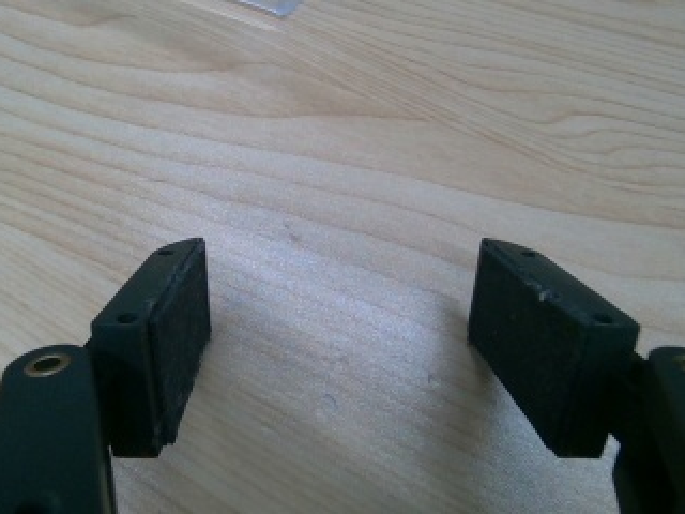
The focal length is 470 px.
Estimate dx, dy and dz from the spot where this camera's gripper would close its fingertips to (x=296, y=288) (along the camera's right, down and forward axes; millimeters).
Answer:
(-11, 1, 1)

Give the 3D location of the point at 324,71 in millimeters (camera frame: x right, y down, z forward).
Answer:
(-6, -60, 151)

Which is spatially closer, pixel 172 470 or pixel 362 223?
pixel 172 470

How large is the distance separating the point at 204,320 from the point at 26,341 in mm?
45

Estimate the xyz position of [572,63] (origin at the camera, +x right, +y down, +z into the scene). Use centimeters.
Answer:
(7.6, -6.4, 16.0)

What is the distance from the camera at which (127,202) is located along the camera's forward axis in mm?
122

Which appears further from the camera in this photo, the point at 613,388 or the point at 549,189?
the point at 549,189

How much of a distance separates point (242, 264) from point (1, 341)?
0.194ft

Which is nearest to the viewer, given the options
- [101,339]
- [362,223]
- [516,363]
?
[101,339]

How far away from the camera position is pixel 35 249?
4.47 inches

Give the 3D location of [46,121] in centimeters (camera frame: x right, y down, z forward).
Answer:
(-9.0, -4.2, 13.4)

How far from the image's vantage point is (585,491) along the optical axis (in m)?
0.097

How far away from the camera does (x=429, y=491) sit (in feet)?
0.310

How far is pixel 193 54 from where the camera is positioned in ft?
0.496

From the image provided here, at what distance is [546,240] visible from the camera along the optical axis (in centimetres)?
12.5

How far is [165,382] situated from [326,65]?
0.119 m

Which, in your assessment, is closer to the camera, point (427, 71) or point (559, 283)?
point (559, 283)

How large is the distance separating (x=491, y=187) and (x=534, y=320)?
0.063 m

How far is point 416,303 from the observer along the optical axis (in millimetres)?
114

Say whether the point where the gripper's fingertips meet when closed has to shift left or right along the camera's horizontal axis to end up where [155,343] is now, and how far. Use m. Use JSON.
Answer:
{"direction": "left", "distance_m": 0.026}

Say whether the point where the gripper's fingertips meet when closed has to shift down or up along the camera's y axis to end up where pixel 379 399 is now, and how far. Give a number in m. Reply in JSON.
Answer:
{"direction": "down", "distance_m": 0.025}

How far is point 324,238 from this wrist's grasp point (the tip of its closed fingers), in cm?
1.4

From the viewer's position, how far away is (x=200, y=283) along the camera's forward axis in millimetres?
87

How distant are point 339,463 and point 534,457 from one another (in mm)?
40

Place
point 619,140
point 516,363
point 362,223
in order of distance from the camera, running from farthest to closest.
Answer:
point 619,140 → point 362,223 → point 516,363

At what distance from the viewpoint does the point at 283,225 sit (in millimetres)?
122
